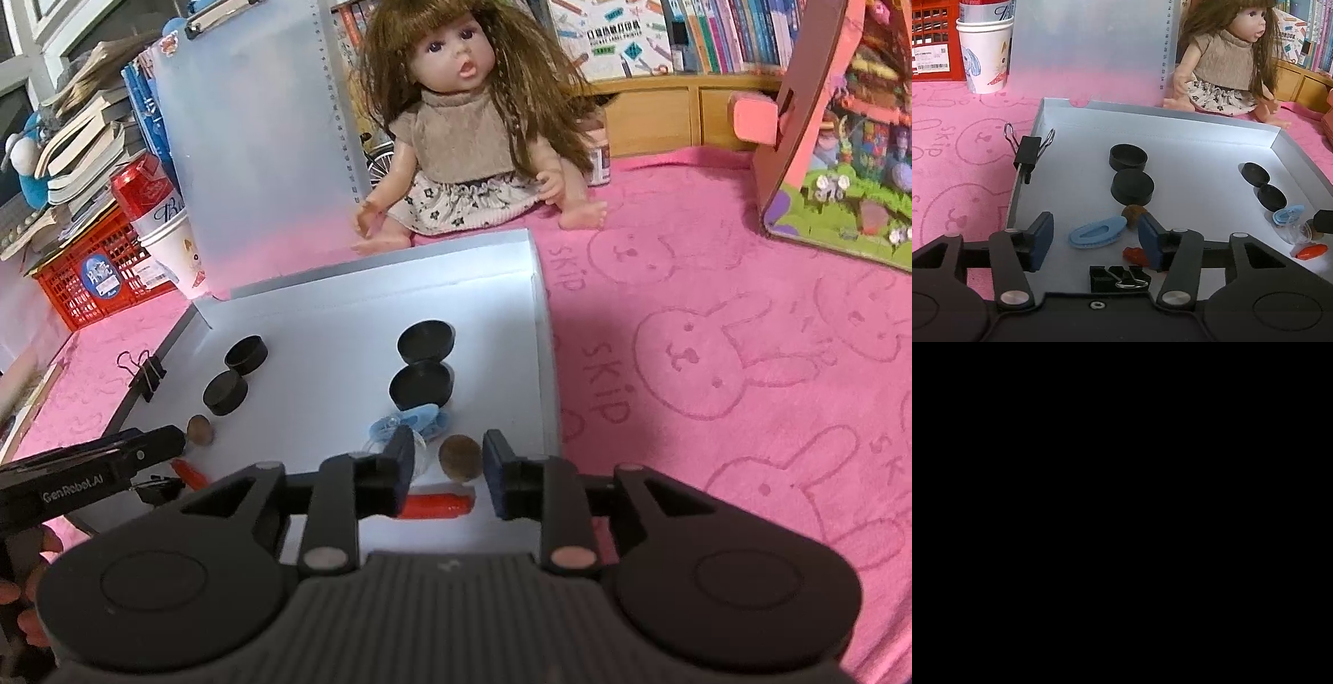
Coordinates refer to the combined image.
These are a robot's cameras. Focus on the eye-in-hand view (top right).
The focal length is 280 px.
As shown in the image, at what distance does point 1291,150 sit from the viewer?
300 mm

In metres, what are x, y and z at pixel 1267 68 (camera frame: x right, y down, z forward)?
(0.233, -0.156, 0.369)

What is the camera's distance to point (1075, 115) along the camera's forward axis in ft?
0.901

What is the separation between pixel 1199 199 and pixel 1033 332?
204mm

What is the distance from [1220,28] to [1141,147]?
223 mm

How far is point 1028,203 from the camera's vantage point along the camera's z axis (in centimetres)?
18.8

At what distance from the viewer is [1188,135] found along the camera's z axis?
0.302 metres

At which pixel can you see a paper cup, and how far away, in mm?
(984, 55), 287 mm

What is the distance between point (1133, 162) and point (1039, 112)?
0.098 m

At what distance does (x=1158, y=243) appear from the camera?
0.105 meters

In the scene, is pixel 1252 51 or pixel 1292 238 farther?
pixel 1252 51

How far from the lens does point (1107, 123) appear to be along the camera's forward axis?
0.282m

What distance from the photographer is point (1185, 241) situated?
9.5cm

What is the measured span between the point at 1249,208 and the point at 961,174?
0.259 m

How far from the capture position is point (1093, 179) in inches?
8.94

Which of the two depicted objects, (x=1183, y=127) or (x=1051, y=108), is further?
(x=1183, y=127)

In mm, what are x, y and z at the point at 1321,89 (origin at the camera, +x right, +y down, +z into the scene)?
(463, -173, 492)

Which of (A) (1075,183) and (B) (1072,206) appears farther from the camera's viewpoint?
(A) (1075,183)
